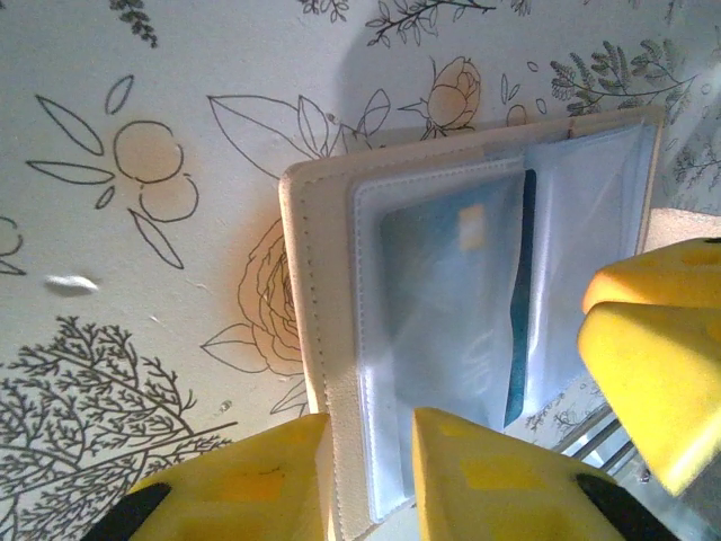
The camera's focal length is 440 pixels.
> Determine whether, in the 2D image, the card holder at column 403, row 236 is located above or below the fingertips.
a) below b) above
b
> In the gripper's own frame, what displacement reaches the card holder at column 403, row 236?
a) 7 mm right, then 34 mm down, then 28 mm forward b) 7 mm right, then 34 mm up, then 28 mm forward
b
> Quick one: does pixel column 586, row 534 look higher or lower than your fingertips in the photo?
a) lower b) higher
a
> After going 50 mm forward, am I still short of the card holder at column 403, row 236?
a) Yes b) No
b
